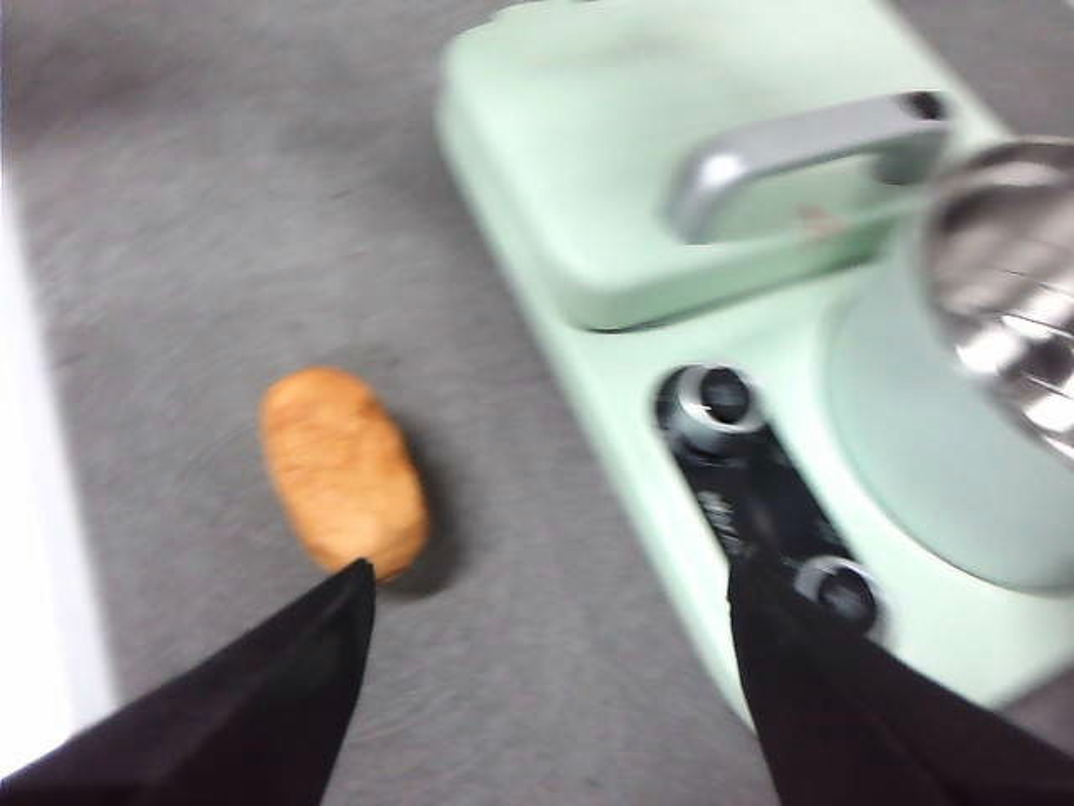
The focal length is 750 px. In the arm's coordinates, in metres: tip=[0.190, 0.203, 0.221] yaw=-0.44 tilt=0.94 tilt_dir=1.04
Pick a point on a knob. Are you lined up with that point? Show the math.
Knob: at (714, 415)
Going straight down, the gripper lands at: (481, 754)
Error right in the picture ~ 0.080 m
Error up in the picture ~ 0.113 m
Picture right, in the arm's axes = (cos(yaw), sin(yaw)) = (cos(-0.44), sin(-0.44)) = (0.905, -0.426)
Picture up, in the arm's axes = (-sin(yaw), cos(yaw)) = (0.426, 0.905)
Move = error right * picture right + error up * picture up = 0.080 * (0.905, -0.426) + 0.113 * (0.426, 0.905) = (0.121, 0.068) m
Target = tip + move = (0.190, 0.203) + (0.121, 0.068) = (0.311, 0.271) m
Distance to move = sqrt(0.121**2 + 0.068**2) = 0.139 m
Lined up (within 0.02 m)? 0.139 >= 0.02, so no
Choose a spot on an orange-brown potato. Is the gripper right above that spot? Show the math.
Orange-brown potato: at (344, 477)
Going straight down, the gripper lands at: (481, 754)
Error right in the picture ~ -0.061 m
Error up in the picture ~ 0.090 m
Picture right, in the arm's axes = (cos(yaw), sin(yaw)) = (cos(-0.44), sin(-0.44)) = (0.905, -0.426)
Picture up, in the arm's axes = (-sin(yaw), cos(yaw)) = (0.426, 0.905)
Move = error right * picture right + error up * picture up = -0.061 * (0.905, -0.426) + 0.090 * (0.426, 0.905) = (-0.017, 0.107) m
Target = tip + move = (0.190, 0.203) + (-0.017, 0.107) = (0.173, 0.310) m
Distance to move = sqrt((-0.017)**2 + 0.107**2) = 0.108 m
Lined up (within 0.02 m)? 0.108 >= 0.02, so no
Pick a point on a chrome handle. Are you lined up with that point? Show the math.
Chrome handle: at (903, 126)
Going straight down, the gripper lands at: (481, 754)
Error right in the picture ~ 0.152 m
Error up in the picture ~ 0.223 m
Picture right, in the arm's axes = (cos(yaw), sin(yaw)) = (cos(-0.44), sin(-0.44)) = (0.905, -0.426)
Picture up, in the arm's axes = (-sin(yaw), cos(yaw)) = (0.426, 0.905)
Move = error right * picture right + error up * picture up = 0.152 * (0.905, -0.426) + 0.223 * (0.426, 0.905) = (0.233, 0.137) m
Target = tip + move = (0.190, 0.203) + (0.233, 0.137) = (0.423, 0.340) m
Distance to move = sqrt(0.233**2 + 0.137**2) = 0.270 m
Lined up (within 0.02 m)? 0.270 >= 0.02, so no
